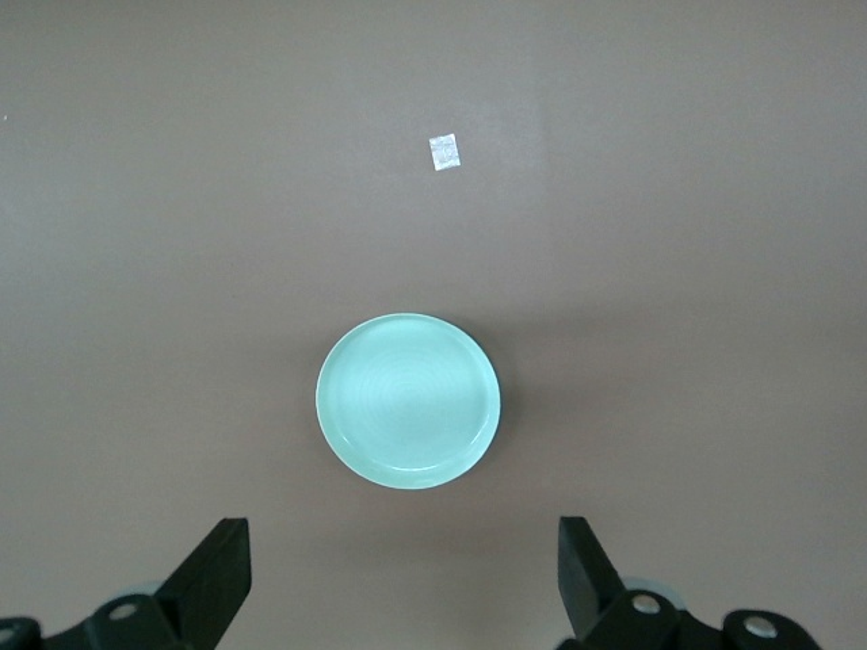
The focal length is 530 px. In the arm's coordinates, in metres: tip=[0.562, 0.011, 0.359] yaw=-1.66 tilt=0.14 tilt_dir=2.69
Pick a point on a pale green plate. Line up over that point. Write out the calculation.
Pale green plate: at (408, 392)
Where the gripper would land: (445, 312)
Gap right in the picture ≈ -0.040 m
Gap up in the picture ≈ -0.081 m
Picture right, in the arm's axes = (cos(yaw), sin(yaw)) = (cos(-1.66), sin(-1.66)) = (-0.089, -0.996)
Picture up, in the arm's axes = (-sin(yaw), cos(yaw)) = (0.996, -0.089)
Move = gap right · picture right + gap up · picture up = -0.040 · (-0.089, -0.996) + (-0.081) · (0.996, -0.089) = (-0.077, 0.047) m
New position = tip + move = (0.562, 0.011) + (-0.077, 0.047) = (0.485, 0.058) m
Length of the move = √((-0.077)² + 0.047²) = 0.090 m
Lined up already (within 0.02 m)? 0.090 ≥ 0.02, so no
